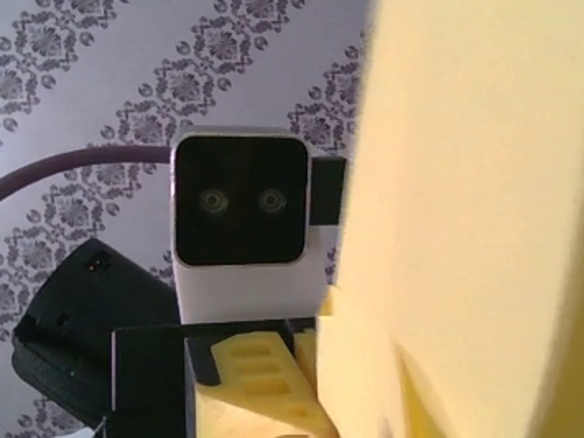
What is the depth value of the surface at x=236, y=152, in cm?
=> Somewhere near 20.1 centimetres.
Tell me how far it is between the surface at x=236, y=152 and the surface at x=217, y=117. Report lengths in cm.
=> My estimate is 41.7 centimetres.
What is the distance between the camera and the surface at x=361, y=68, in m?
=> Maybe 0.601 metres.
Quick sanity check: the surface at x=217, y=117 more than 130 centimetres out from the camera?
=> No
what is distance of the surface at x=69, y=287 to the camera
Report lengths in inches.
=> Around 10.6 inches.
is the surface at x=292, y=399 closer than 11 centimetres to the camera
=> No
